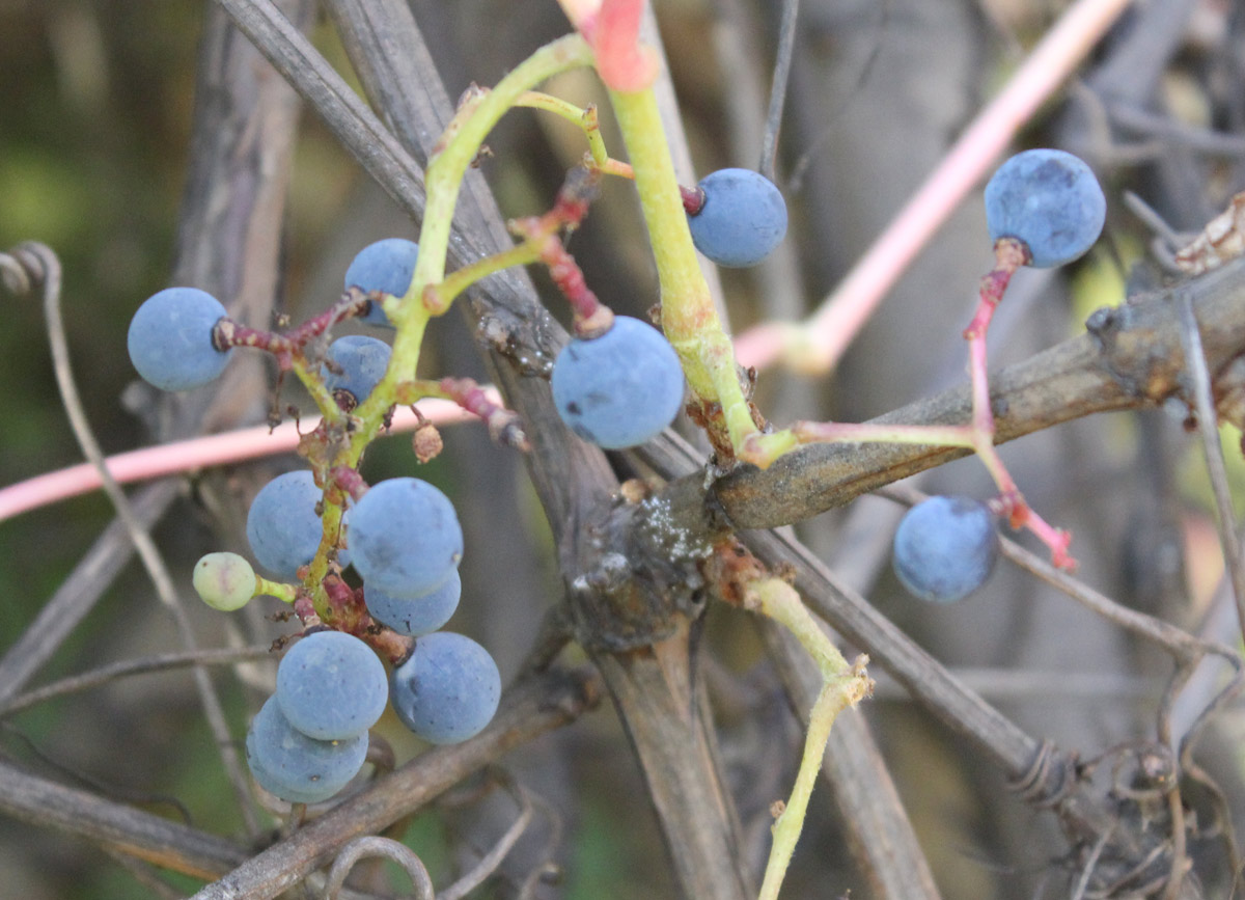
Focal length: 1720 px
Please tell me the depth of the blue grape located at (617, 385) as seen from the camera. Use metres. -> 0.109 meters
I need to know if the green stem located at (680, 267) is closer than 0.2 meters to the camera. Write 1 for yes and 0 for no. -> 1
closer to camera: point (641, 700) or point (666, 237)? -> Point (666, 237)
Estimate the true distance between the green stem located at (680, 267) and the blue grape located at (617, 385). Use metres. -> 0.016 meters
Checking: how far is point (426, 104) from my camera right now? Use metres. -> 0.157 meters
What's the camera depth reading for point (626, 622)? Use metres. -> 0.148 meters
